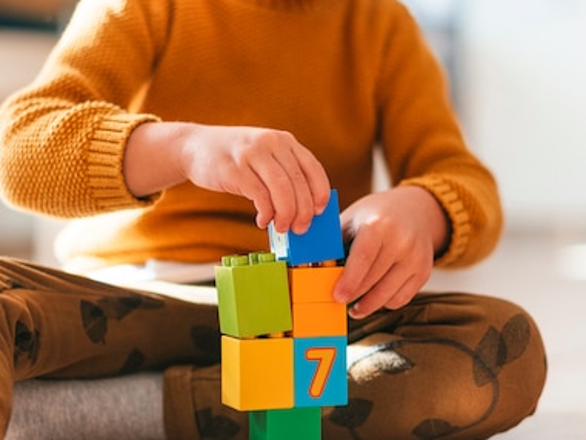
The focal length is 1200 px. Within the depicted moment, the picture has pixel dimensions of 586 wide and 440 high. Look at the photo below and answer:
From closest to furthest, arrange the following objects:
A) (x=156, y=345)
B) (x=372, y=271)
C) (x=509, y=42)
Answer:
(x=372, y=271)
(x=156, y=345)
(x=509, y=42)

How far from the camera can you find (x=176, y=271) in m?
0.94

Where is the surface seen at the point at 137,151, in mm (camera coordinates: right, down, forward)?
(-101, -45, 780)

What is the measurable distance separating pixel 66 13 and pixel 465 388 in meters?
1.79

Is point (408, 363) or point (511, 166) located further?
point (511, 166)

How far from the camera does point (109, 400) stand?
0.84 m

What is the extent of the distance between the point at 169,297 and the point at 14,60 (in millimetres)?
1214

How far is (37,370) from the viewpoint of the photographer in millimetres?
804

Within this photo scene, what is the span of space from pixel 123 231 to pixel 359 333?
214mm

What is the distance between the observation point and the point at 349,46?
1010 mm

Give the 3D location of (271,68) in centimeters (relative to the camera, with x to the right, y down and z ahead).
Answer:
(-2, -12, 97)

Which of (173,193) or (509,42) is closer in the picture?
(173,193)

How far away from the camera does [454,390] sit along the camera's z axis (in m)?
0.81

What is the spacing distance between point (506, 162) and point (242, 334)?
278cm

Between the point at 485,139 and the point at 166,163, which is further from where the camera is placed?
the point at 485,139

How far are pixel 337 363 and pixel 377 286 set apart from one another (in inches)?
2.7

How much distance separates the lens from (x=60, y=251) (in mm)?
1030

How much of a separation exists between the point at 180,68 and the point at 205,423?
287 millimetres

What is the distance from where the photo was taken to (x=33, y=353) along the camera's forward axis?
79 cm

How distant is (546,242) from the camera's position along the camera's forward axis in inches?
121

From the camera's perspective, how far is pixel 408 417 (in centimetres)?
80

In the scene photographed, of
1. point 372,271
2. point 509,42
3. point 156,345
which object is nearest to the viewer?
point 372,271

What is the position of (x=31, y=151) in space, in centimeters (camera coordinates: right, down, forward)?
(-18, -5, 82)
